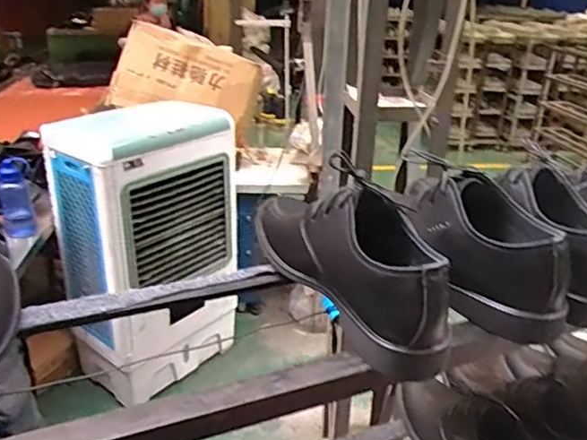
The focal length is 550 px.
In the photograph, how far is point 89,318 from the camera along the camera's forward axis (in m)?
0.529

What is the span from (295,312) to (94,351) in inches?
45.72

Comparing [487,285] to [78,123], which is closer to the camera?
[487,285]

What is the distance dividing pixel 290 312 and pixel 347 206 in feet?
8.128

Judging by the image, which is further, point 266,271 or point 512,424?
point 512,424

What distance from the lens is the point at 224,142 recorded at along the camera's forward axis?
2092 mm

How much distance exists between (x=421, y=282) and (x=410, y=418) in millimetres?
436

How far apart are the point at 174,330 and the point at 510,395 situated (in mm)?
1677

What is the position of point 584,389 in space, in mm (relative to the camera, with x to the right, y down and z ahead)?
(404, 235, 784)

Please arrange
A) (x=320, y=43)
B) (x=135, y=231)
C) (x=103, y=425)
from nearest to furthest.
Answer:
1. (x=103, y=425)
2. (x=135, y=231)
3. (x=320, y=43)

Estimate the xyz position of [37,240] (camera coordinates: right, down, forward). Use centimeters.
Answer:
(-94.1, 7.6, 196.5)

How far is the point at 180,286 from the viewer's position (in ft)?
1.868

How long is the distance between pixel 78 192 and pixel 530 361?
1629mm

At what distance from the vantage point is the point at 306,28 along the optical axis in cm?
267.4

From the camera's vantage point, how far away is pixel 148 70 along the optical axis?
95.85 inches

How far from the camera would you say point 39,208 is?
2.062 m

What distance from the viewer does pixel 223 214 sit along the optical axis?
2.268 m

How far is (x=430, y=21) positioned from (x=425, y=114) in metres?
0.308

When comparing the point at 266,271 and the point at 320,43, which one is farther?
the point at 320,43

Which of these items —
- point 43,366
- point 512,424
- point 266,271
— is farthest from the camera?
point 43,366

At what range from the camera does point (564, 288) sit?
48.7cm

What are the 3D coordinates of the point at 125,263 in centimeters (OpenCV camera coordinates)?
(-59.7, 15.3, 192.3)

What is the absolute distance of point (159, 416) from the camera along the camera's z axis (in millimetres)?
402
